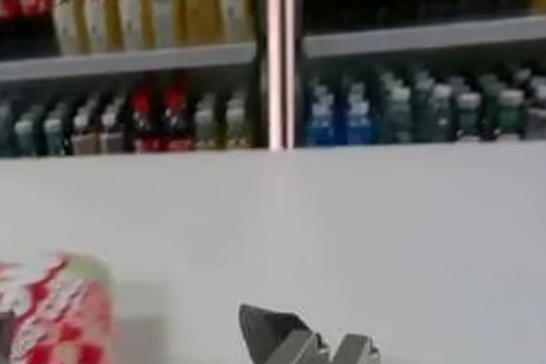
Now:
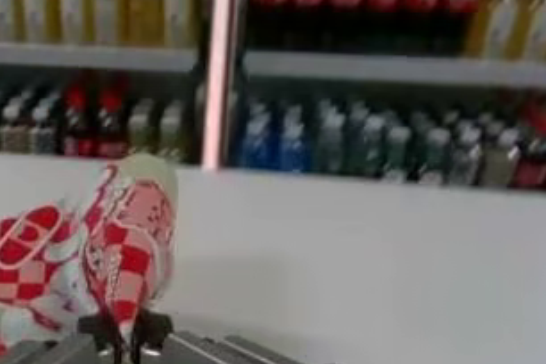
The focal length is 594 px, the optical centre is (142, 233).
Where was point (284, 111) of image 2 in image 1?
[348, 89]
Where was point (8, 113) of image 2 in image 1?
[78, 122]
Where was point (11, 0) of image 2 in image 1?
[73, 15]
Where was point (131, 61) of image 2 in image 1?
[192, 59]
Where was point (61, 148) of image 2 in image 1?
[131, 150]
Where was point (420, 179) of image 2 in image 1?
[495, 139]
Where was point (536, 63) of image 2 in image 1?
out of view
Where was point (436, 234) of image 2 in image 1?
[533, 184]
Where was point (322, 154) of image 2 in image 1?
[389, 127]
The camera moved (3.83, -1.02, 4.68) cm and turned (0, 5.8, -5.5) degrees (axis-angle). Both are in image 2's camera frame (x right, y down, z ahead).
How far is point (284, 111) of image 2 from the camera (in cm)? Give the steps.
Same point in image 1: (348, 89)
Lens distortion: small
Without the rotation = (348, 89) rotated by (0, -5.8, 5.5) degrees = (295, 110)
Disparity in x = 295 − 284 = 11 px
Pixels from centre = 295 − 142 = 153 px
Depth = (focal length × move right − pixels from centre × move ahead) / disparity = (594 × 3.83 − 153 × 4.68) / 11 = (2275.02 − 716.04) / 11 = 1558.98 / 11 = 141.7 cm
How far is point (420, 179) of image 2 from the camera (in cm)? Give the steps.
Same point in image 1: (495, 139)
Lens distortion: small
Without the rotation = (495, 139) rotated by (0, -5.8, 5.5) degrees = (425, 174)
Disparity in x = 425 − 420 = 5 px, too small to triangulate
Estimated depth ≈ 127.2 cm
